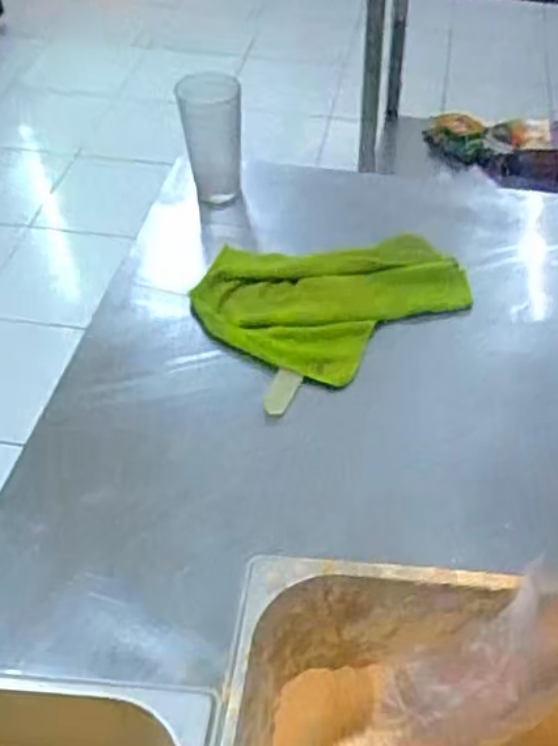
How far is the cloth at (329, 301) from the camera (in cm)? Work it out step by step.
Endpoints: (194, 316), (472, 294)
Real size ~ 34.5 cm
Size in pixels = sqrt((472 - 194)**2 + (316 - 294)**2) = 279 px
Focal length ~ 790 px
Depth = focal length * real size / size in pixels = 790 * 34.5 / 279 = 97.7 cm
